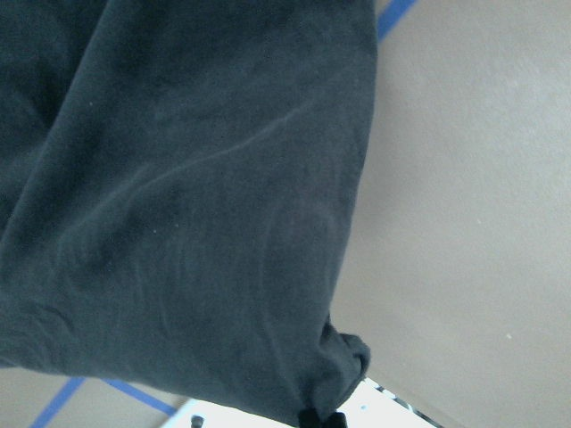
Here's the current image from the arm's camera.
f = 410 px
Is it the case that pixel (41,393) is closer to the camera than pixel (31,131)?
No.
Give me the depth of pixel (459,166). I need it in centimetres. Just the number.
24.6
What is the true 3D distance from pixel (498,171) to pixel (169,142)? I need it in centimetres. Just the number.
19.0
